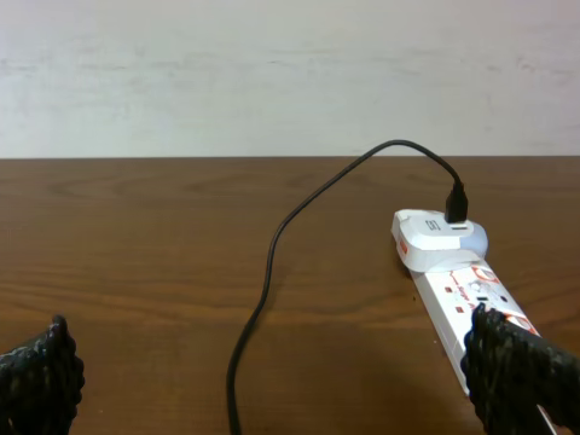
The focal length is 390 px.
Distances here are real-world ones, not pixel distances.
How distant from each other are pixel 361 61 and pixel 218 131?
229 millimetres

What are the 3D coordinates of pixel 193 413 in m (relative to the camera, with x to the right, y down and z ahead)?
(-0.063, 0.129, 0.252)

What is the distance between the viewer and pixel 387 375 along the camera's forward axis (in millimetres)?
280

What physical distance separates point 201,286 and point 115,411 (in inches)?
5.04

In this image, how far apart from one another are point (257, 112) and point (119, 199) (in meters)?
0.234

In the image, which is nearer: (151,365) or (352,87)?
(151,365)

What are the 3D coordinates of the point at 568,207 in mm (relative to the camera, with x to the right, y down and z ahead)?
(327, -12, 482)

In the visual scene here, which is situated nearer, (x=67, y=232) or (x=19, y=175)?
(x=67, y=232)

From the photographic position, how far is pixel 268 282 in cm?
35.8

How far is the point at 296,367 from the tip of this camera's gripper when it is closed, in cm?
20.4

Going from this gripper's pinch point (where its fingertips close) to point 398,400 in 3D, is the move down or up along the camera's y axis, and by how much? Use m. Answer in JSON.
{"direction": "down", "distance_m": 0.087}

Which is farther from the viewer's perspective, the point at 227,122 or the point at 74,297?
the point at 227,122

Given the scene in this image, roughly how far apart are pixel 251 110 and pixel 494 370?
538mm

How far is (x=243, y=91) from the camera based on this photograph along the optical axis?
1.842 ft

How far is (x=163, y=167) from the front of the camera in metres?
0.579

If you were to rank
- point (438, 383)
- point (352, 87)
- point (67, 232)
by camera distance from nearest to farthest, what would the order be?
1. point (438, 383)
2. point (67, 232)
3. point (352, 87)

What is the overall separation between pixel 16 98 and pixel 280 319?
0.535 m

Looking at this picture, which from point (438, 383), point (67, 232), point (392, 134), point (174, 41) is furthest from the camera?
point (392, 134)

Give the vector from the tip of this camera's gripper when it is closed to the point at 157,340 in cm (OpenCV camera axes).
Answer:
(-9.8, 6.3, 20.9)

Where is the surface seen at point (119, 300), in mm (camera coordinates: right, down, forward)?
(-153, 74, 339)

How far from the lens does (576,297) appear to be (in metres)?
0.350

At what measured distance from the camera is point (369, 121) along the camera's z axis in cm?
59.0

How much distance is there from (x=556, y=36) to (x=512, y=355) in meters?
0.610

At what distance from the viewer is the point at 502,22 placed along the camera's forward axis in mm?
525

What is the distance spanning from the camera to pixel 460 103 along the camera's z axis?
1.902 ft

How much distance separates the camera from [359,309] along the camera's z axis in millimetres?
334

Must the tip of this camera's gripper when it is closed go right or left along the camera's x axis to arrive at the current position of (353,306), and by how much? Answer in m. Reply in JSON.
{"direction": "right", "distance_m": 0.060}
